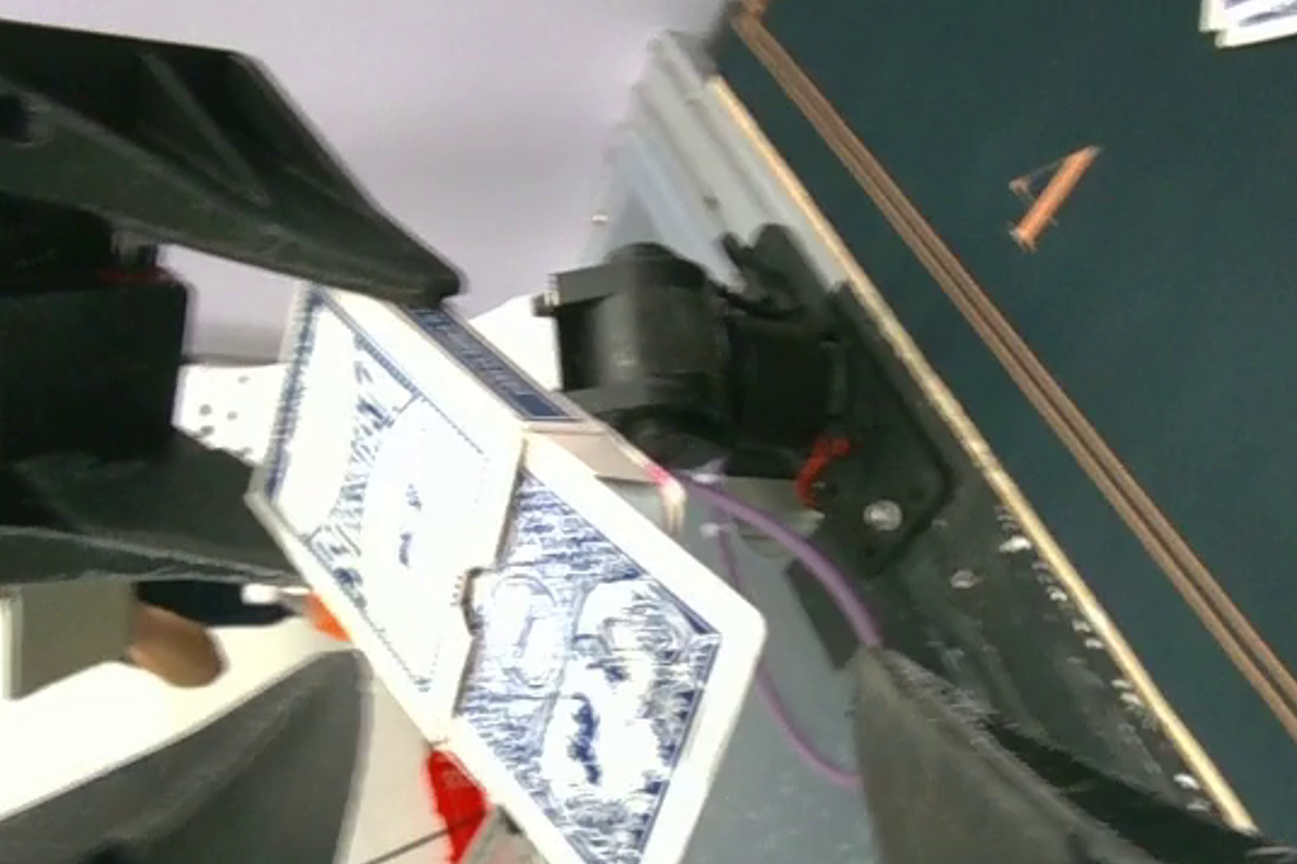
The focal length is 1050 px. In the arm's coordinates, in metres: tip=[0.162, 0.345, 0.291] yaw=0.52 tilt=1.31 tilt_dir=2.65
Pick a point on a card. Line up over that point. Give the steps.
Card: at (606, 693)
Going straight down, the gripper lands at: (652, 724)
Error right in the image ≈ -0.008 m
Error up in the image ≈ 0.004 m
Image right, in the arm's axes = (cos(yaw), sin(yaw)) = (cos(0.52), sin(0.52)) = (0.868, 0.497)
Image up, in the arm's axes = (-sin(yaw), cos(yaw)) = (-0.497, 0.868)
Move = error right × image right + error up × image up = -0.008 × (0.868, 0.497) + 0.004 × (-0.497, 0.868) = (-0.009, -0.001) m
Goal = tip + move = (0.162, 0.345) + (-0.009, -0.001) = (0.153, 0.344) m
Length of the move = √((-0.009)² + (-0.001)²) = 0.009 m
Lined up to begin with (within 0.02 m)? 0.009 < 0.02, so yes
